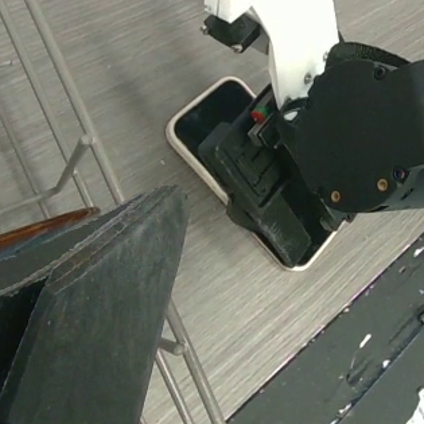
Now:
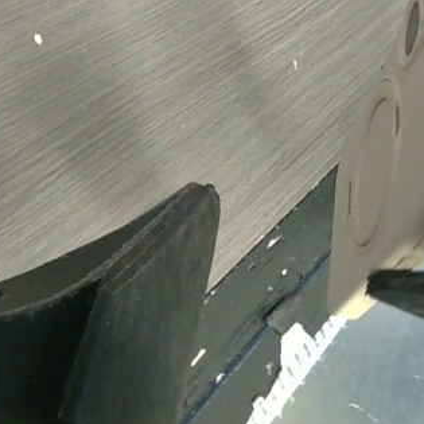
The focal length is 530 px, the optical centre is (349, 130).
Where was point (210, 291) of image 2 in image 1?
[369, 285]
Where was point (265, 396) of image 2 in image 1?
out of view
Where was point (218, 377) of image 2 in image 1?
[385, 362]
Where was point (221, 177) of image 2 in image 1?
hidden
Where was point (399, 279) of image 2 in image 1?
moved
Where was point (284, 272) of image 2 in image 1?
out of view
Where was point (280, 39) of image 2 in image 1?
hidden
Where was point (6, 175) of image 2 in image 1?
hidden
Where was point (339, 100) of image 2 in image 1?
out of view
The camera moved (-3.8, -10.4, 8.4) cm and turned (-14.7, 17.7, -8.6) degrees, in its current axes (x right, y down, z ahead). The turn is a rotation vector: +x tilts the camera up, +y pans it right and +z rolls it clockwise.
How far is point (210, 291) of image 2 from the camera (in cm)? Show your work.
In image 1: (369, 285)
Lens distortion: small
With the camera's turn undone = (369, 285) rotated by (14.7, -17.7, 8.6) degrees = (190, 136)
Parallax in y = 136 − 291 = -155 px
Pixels from centre = 136 − 130 = 6 px
Depth = (focal length × move down − pixels from centre × move ahead) ÷ parallax = (530 × (-10.4) − 6 × 8.4) ÷ (-155) = (-5512 − 50.4) ÷ (-155) = -5562.4 ÷ (-155) = 35.9 cm
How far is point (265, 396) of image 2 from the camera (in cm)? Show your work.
In image 1: out of view, so can't triangulate
Depth ≈ 39.4 cm
